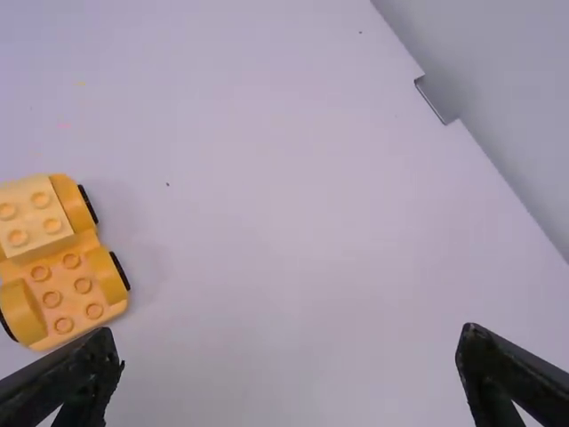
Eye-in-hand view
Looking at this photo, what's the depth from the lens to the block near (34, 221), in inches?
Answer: Approximately 7.2 inches.
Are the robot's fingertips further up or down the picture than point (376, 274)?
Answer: The robot's fingertips are further down in the picture.
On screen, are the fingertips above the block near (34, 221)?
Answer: No.
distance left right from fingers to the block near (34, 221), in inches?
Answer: About 5.3 inches left, I think.
